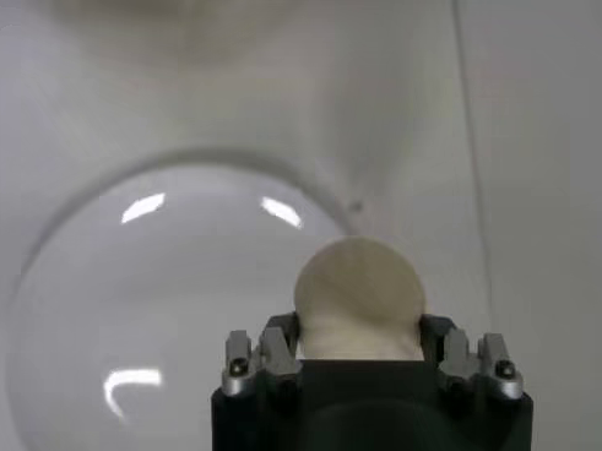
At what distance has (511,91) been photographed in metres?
0.478

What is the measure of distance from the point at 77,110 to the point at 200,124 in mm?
111

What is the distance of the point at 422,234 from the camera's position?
0.448 metres

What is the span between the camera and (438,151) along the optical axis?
1.515ft

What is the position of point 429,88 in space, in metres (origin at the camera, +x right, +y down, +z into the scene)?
(0.155, -0.164, 0.469)

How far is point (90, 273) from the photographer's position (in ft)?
1.257

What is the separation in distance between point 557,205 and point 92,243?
52.4 cm

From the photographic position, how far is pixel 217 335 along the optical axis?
0.397 metres

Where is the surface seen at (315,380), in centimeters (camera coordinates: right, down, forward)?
(0.6, 6.0, 15.4)

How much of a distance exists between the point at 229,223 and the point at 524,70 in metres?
0.411

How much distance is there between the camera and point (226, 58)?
0.430 meters

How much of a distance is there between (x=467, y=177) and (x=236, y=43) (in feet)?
0.989

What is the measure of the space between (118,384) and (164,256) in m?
0.121

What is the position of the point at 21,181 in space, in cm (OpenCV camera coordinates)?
(-25.1, -3.9, 38.6)

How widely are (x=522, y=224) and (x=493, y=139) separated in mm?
111

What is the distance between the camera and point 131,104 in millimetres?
409

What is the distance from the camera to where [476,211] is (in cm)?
46.1

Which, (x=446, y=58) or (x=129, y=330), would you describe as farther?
(x=446, y=58)

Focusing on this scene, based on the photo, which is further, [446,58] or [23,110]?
[446,58]

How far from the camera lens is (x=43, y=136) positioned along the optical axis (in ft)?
1.290

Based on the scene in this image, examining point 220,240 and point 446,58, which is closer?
point 220,240
